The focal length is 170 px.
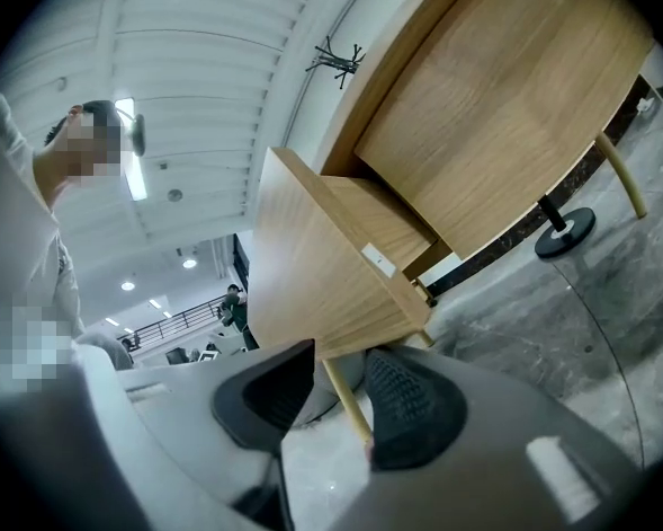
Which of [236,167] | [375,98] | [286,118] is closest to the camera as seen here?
[375,98]

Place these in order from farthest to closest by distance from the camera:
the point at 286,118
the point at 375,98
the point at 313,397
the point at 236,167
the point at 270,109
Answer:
the point at 236,167, the point at 286,118, the point at 270,109, the point at 313,397, the point at 375,98

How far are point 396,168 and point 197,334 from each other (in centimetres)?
788.1

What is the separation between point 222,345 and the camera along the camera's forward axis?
113.8cm

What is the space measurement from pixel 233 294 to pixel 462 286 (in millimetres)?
3242

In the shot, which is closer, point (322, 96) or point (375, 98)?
point (375, 98)

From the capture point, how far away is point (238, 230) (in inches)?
120.19

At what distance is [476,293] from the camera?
639 millimetres

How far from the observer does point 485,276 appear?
69.8 cm

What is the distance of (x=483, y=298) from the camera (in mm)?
555

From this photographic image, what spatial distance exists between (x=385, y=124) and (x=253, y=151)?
284.2 centimetres

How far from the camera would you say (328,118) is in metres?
1.43

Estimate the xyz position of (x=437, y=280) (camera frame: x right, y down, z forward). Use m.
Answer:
(0.740, 0.110, 1.075)

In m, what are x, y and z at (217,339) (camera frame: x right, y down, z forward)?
(-0.886, 0.587, 1.156)

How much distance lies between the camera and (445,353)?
18.42 inches

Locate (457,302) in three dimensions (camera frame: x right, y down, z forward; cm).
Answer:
(62.6, 19.4, 72.5)

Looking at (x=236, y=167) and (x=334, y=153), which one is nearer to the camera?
(x=334, y=153)

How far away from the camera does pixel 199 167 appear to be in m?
1.84

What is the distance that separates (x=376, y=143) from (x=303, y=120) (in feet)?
7.58

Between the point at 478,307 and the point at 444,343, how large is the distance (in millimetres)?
204

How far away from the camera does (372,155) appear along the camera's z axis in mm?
112

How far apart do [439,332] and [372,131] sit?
2.506ft

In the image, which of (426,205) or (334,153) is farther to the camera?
(334,153)
